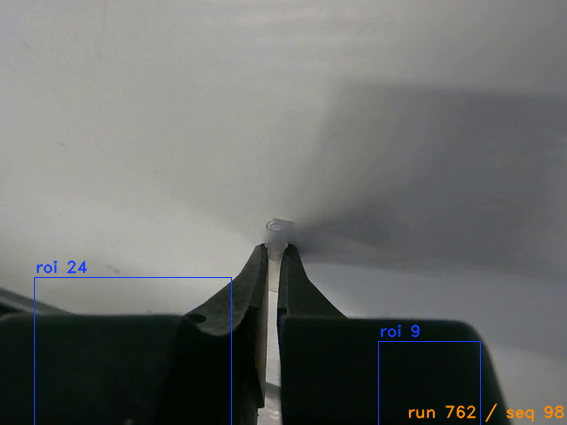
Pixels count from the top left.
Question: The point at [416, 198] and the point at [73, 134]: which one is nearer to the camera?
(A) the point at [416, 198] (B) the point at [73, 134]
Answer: A

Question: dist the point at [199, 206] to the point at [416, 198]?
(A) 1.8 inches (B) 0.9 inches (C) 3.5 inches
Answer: C

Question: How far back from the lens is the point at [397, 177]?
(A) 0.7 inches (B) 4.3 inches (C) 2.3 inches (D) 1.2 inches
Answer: B

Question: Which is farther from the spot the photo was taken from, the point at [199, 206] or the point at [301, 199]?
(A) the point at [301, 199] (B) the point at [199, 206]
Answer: B

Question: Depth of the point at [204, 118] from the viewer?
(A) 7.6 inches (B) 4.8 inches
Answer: B

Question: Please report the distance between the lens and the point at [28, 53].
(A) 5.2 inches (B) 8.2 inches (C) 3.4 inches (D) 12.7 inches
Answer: A

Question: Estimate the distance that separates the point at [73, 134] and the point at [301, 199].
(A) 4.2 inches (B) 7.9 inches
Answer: A

